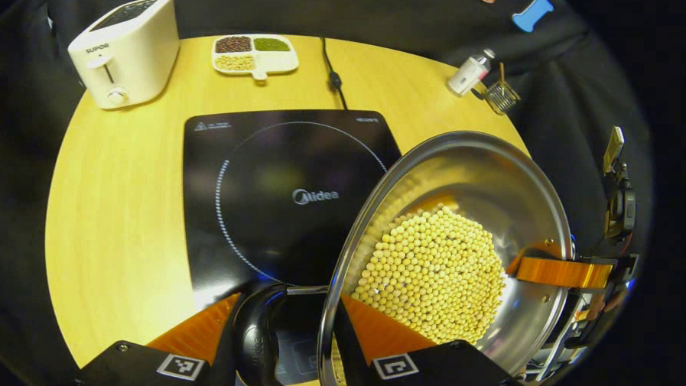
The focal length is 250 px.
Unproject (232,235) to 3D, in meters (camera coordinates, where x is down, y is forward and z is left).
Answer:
(0.046, 0.206, 0.101)

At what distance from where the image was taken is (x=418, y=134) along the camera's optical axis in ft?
1.391

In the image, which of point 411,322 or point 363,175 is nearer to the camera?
point 411,322

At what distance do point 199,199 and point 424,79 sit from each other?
0.610m

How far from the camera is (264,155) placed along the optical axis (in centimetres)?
25.0

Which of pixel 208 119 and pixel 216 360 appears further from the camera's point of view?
pixel 208 119

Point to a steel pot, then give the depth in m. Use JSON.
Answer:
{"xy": [465, 175], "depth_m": 0.203}

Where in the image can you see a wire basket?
(499, 95)

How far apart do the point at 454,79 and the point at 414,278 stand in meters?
0.612

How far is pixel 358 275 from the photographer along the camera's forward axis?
0.605ft

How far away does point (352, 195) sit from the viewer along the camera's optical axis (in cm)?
27.2

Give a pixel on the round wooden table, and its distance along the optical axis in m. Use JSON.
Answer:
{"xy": [120, 222], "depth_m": 0.190}

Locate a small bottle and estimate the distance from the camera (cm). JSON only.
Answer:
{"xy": [469, 72], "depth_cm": 49.6}

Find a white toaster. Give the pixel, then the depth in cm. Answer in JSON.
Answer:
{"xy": [128, 50], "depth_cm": 16.5}

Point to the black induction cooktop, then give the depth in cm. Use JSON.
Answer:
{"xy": [274, 175], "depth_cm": 24.5}

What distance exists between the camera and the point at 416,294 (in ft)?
0.623

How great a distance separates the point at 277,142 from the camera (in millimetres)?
262

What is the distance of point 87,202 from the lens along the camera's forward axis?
176 millimetres

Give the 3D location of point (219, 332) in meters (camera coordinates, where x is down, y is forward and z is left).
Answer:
(0.075, 0.086, 0.054)

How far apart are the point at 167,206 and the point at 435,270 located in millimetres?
290

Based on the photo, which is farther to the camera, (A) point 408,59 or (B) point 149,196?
(A) point 408,59

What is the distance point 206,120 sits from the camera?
0.239 metres

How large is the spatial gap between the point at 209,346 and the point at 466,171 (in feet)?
0.750
